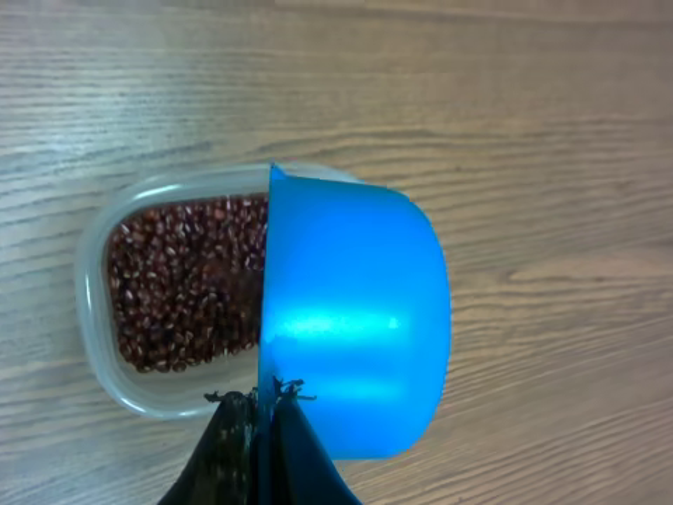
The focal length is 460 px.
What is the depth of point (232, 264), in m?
0.246
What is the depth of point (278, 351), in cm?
9.9
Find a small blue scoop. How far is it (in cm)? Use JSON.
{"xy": [356, 337], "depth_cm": 10.1}
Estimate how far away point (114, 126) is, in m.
0.265
